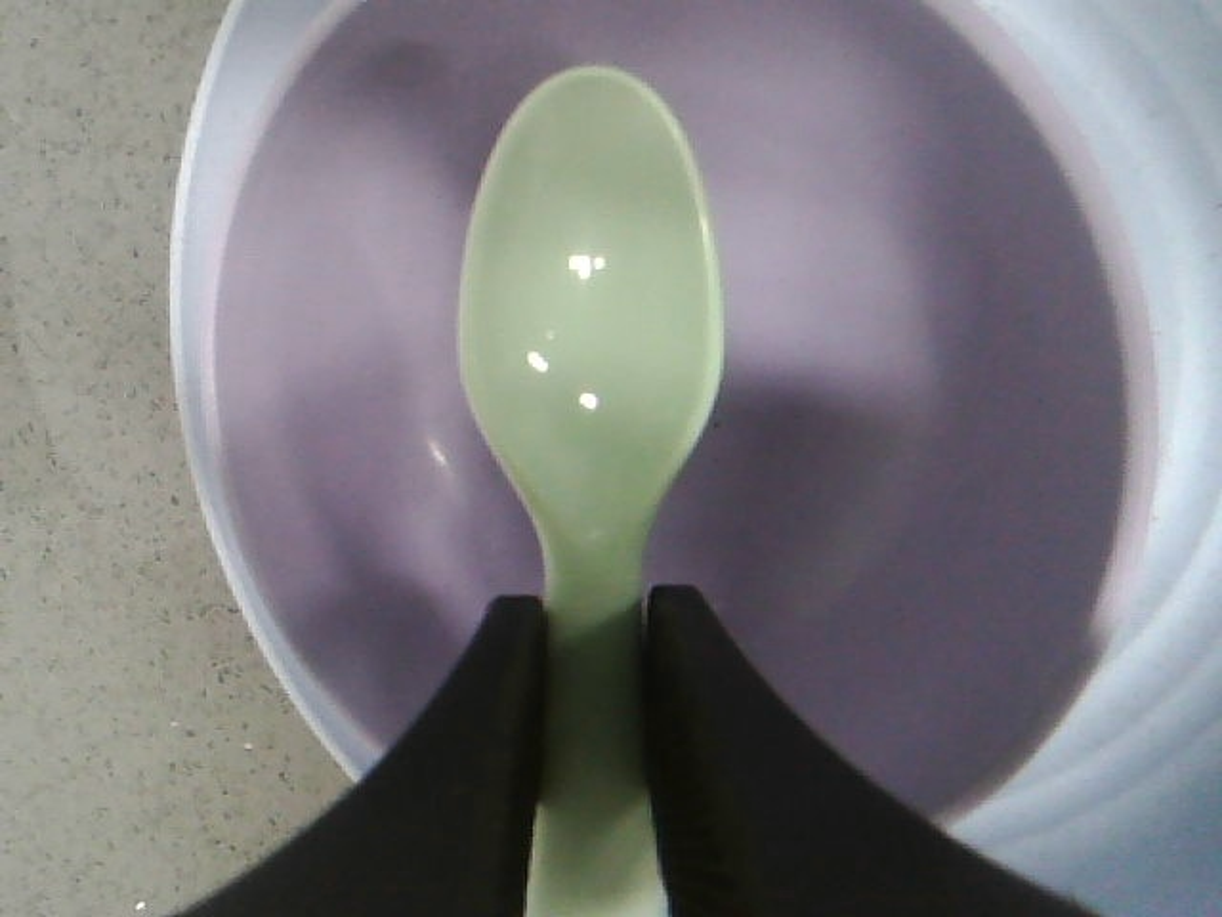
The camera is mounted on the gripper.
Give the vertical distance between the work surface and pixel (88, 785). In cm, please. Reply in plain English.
Its height is 0.0 cm.
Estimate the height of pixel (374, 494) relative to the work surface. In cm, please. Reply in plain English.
It's 3.4 cm up.
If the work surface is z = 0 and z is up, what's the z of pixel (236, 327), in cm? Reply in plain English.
It's 5.4 cm up.
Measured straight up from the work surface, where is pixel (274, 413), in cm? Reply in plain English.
Its height is 4.9 cm.
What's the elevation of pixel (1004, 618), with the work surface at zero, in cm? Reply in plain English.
Its height is 3.0 cm.
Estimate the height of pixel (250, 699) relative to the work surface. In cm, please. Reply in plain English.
It's 0.0 cm up.
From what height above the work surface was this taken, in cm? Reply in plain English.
It's 16.2 cm up.
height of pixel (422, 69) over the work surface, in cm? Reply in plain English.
Its height is 4.1 cm.
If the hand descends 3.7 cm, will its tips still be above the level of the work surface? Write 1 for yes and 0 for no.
1.
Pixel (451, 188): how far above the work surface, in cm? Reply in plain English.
Its height is 2.0 cm.
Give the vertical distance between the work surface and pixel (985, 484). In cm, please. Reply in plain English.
It's 2.0 cm up.
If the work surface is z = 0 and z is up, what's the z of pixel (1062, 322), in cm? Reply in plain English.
It's 3.2 cm up.
